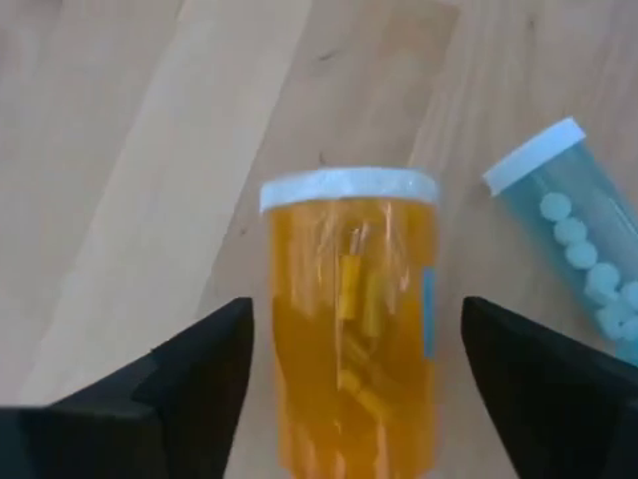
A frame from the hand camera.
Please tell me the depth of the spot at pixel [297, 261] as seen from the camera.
The depth is 9.2 cm.
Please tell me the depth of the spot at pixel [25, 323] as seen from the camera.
The depth is 14.3 cm.
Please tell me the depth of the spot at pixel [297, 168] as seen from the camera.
The depth is 13.8 cm.
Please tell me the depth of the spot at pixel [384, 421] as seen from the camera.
The depth is 8.7 cm.
